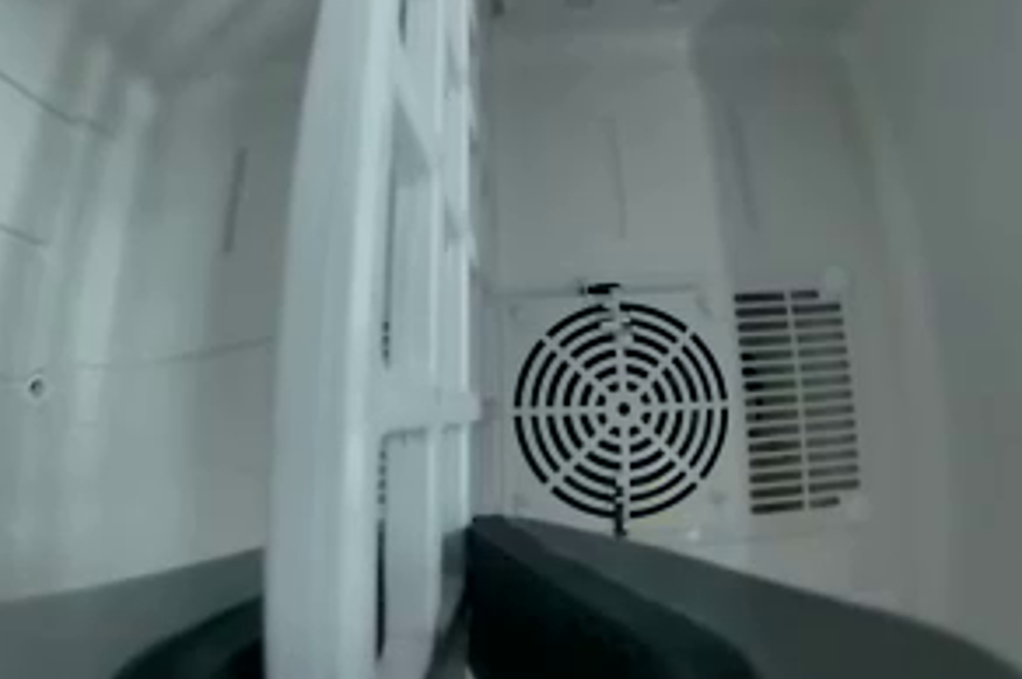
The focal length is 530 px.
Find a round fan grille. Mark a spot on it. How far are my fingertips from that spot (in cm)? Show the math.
Where the fingertips would meet: pixel (413, 517), depth ≈ 10.7 cm
Round fan grille: pixel (617, 400), depth ≈ 19.1 cm
Ahead = object depth - fingertip depth = 19.1 - 10.7 = 8.4 cm
Right of the fingertips ≈ 7.2 cm
Down from the fingertips ≈ -0.3 cm
Straight-line distance = sqrt(ahead^2 + right^2 + down^2) = sqrt(8.4^2 + 7.2^2 + (-0.3)^2) = 11.1 cm
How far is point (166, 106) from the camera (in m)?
0.260
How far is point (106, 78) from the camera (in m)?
0.233
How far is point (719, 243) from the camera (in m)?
0.206
